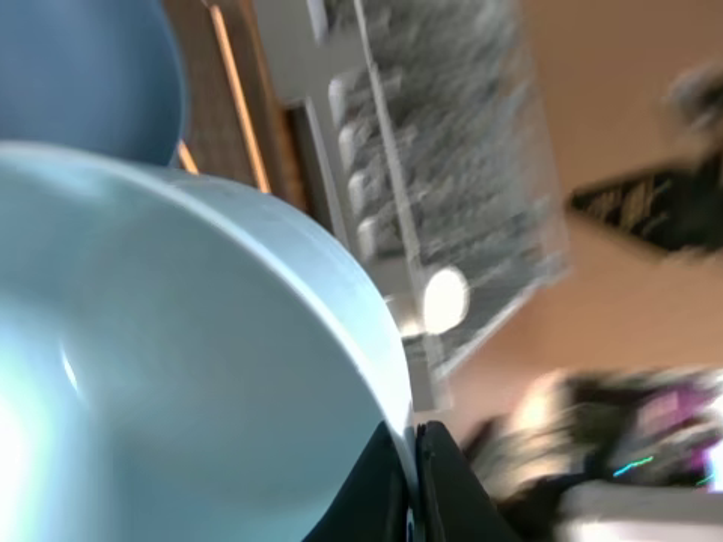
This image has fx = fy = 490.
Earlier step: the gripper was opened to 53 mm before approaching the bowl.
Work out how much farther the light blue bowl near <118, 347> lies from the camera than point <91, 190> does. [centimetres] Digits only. 3.3
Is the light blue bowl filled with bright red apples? No, there are no red apples in the bowl.
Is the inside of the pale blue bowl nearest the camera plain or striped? Plain
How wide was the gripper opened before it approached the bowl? 53 mm
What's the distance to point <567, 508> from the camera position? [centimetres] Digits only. 47.4
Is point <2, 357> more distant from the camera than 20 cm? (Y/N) N
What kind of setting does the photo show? It shows an indoor setting, with bowls close to the camera and a blurred background.
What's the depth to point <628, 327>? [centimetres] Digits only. 91.5
